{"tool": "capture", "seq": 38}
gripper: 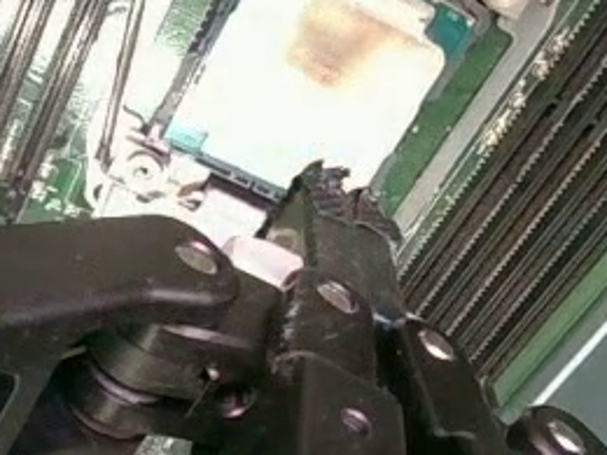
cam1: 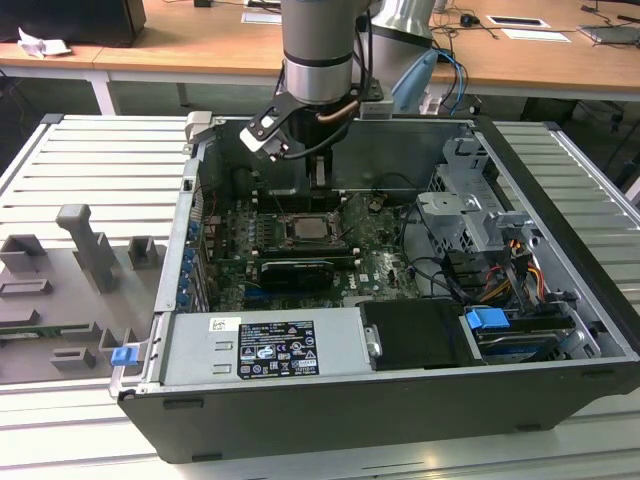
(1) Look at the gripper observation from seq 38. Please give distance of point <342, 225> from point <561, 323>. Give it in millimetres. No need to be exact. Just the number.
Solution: 101
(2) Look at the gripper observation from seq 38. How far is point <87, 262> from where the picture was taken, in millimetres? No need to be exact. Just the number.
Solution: 100
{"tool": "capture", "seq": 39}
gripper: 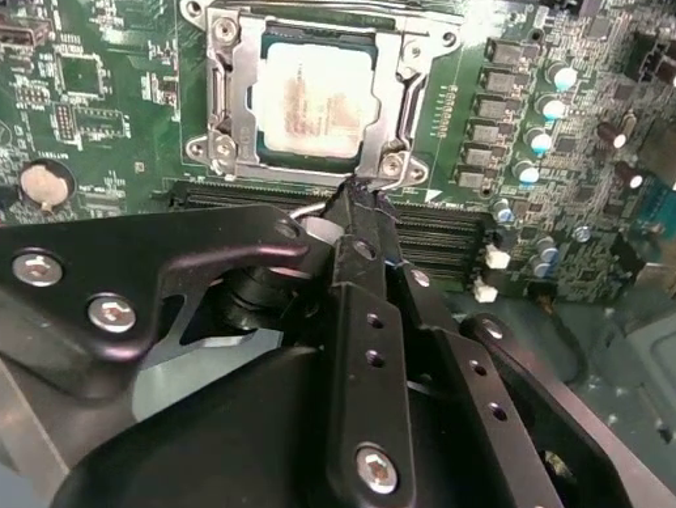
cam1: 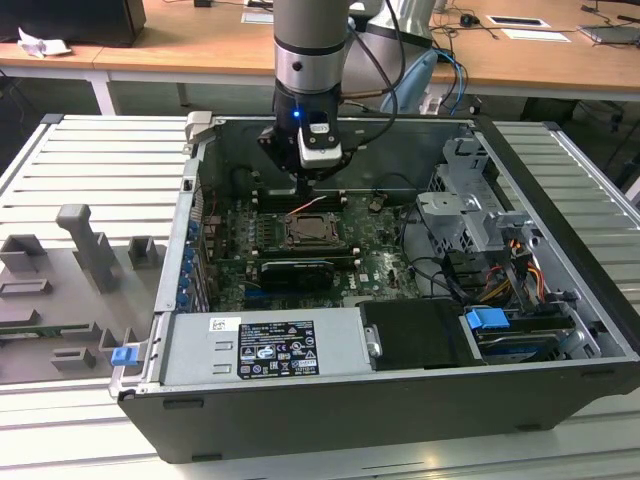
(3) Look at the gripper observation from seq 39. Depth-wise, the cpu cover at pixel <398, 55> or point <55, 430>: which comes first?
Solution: point <55, 430>
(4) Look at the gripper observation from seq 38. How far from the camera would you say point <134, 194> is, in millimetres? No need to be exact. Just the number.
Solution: 203
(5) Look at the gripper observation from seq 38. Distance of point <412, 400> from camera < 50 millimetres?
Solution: No.
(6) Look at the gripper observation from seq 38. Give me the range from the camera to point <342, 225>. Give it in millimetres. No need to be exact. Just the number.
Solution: 152
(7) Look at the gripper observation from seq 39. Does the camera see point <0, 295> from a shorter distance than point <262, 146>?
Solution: Yes.
